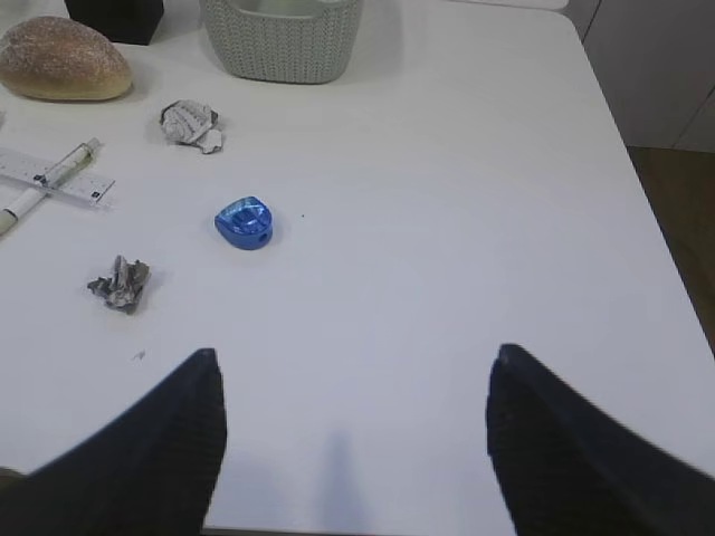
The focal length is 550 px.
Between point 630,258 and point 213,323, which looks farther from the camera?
point 630,258

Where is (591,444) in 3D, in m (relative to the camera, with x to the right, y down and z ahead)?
(0.033, 0.028, 0.079)

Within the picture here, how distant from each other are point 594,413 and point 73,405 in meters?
0.32

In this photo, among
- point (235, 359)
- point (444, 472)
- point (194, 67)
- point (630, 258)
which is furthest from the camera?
point (194, 67)

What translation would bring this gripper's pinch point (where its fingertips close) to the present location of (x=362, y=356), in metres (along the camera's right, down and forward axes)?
(0.003, 0.048, 0.242)

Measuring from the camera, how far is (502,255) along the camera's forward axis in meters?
0.43

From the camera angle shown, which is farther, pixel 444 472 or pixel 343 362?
pixel 343 362

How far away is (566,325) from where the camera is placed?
392mm

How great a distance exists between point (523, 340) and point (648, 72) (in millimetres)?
1387

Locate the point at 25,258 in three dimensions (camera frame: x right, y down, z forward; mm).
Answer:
(-235, 8, 388)

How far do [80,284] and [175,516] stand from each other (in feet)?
1.09

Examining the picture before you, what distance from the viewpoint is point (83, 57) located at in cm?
46.6

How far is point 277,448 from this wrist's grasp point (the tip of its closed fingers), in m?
0.23

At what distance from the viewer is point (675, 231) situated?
59.41 inches

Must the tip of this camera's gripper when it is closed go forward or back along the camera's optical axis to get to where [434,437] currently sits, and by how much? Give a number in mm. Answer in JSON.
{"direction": "forward", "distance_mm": 213}

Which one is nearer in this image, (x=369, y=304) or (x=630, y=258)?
(x=369, y=304)

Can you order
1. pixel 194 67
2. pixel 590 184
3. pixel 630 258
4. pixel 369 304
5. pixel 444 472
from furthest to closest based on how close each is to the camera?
pixel 194 67, pixel 590 184, pixel 630 258, pixel 369 304, pixel 444 472

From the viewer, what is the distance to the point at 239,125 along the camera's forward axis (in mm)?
497

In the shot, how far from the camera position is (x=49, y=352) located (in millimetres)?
347

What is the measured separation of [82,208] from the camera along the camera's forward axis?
0.42 m

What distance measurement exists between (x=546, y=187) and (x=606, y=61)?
3.864ft

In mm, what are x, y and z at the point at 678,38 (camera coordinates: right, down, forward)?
(808, -528, 1400)

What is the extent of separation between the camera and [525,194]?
47.2cm

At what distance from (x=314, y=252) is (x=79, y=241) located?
17.0 cm

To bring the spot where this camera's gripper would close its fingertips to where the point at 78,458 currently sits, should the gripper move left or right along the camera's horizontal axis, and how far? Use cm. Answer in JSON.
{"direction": "left", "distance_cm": 3.8}

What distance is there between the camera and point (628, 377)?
0.37 m

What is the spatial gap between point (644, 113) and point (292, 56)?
140.8cm
